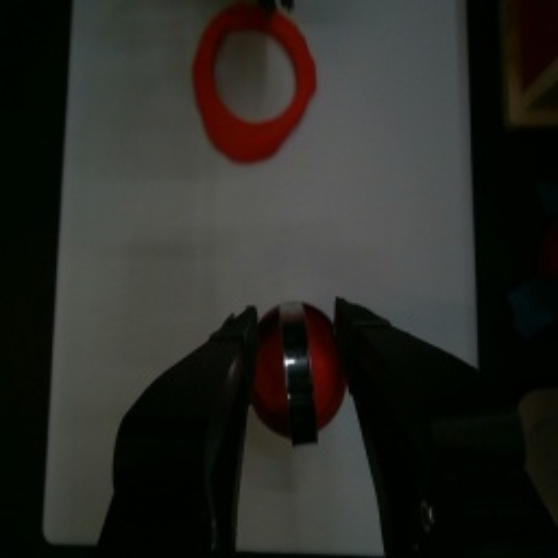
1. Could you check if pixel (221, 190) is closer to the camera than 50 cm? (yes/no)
yes
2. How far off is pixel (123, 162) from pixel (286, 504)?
Just about 180 mm.
